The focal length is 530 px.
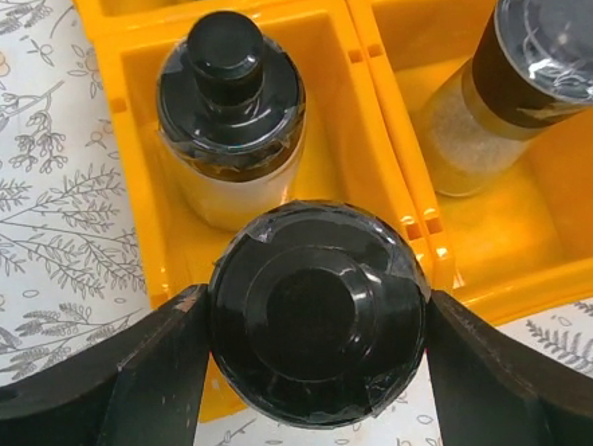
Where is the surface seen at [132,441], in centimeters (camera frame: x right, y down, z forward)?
(-2.8, 3.7, 8.9)

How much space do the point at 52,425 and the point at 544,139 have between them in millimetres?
307

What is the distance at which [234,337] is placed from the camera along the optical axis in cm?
13.1

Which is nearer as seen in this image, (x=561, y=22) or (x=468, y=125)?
(x=561, y=22)

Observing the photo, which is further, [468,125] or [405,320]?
[468,125]

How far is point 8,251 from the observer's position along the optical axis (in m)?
0.29

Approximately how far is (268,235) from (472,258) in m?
0.21

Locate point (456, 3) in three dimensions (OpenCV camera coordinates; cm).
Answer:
(8.5, -11.6, 27.6)

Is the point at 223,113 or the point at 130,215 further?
the point at 130,215

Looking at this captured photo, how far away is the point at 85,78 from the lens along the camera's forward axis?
0.32m

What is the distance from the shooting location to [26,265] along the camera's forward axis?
0.960 feet

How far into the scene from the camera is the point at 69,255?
0.29 m

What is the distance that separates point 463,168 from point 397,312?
0.17 meters

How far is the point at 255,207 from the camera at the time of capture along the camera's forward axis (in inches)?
10.05

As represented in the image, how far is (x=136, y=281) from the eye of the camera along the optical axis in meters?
0.29

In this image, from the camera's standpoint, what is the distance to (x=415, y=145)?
0.24 meters

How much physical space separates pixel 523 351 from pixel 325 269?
1.87 inches

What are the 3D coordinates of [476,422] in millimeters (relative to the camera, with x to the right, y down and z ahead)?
(34, 37, 95)

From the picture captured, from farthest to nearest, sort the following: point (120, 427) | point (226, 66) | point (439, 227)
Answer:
point (439, 227) > point (226, 66) > point (120, 427)

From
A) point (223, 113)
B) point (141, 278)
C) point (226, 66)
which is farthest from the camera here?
point (141, 278)

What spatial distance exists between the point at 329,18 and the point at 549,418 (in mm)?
227

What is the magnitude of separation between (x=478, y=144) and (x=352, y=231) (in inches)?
6.04

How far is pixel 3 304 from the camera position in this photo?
287mm
